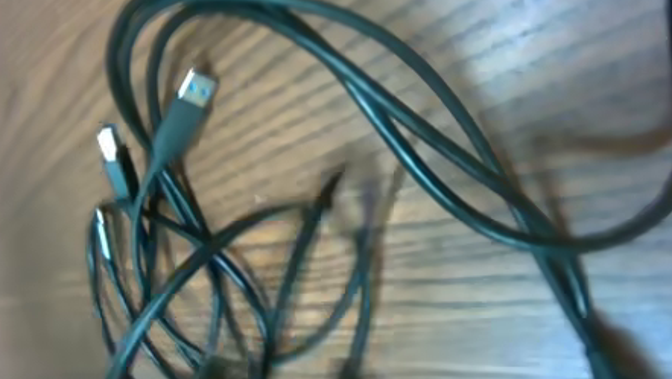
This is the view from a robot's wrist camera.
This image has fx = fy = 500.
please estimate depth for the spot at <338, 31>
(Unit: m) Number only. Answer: 0.18
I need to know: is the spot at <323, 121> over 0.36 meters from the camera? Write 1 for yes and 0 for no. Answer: 0
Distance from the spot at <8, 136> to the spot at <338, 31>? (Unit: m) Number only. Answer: 0.24
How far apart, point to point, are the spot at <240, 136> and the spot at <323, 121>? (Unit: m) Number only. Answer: 0.04
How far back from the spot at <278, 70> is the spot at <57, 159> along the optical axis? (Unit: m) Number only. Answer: 0.09
